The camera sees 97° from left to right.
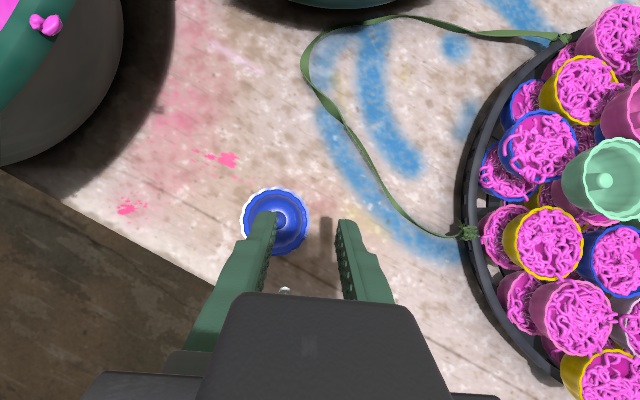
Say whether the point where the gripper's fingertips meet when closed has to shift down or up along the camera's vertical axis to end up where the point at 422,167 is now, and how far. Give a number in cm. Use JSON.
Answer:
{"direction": "up", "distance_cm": 4.9}

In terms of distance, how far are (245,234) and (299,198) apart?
0.06m

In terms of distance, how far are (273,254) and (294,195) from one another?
0.175 feet

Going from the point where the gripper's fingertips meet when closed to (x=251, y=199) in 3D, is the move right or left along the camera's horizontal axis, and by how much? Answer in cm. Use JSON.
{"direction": "left", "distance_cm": 5.1}

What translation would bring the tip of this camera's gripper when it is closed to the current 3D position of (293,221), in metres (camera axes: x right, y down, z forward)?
(-0.017, 0.004, 0.104)

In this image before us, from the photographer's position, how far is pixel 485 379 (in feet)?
0.92

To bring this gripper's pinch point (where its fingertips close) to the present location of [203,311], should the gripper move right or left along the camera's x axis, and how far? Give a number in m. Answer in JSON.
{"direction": "left", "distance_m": 0.027}

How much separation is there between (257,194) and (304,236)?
5.4cm

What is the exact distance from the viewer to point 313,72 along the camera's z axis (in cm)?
28.1

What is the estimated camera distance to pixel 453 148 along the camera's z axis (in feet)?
0.95

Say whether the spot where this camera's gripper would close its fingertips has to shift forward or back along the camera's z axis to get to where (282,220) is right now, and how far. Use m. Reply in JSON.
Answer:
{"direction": "forward", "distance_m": 0.086}

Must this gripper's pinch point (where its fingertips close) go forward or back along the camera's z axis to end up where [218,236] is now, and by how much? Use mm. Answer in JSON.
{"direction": "forward", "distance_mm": 98}

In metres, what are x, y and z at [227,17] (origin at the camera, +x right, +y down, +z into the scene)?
(-0.090, -0.177, 0.276)

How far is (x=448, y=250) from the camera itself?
284mm

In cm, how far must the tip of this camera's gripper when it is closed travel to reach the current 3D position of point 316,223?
10.7

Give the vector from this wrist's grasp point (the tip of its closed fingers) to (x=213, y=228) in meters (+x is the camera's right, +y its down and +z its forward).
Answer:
(-0.092, 0.010, 0.098)

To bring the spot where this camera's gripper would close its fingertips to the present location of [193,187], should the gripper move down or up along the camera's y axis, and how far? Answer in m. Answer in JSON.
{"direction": "up", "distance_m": 0.028}

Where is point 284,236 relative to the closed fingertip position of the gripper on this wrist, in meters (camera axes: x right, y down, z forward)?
(-0.026, 0.018, 0.102)

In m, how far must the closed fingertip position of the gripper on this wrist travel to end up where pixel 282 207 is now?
0.11

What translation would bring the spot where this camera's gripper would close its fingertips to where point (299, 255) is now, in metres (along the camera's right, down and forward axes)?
(-0.012, 0.036, 0.104)
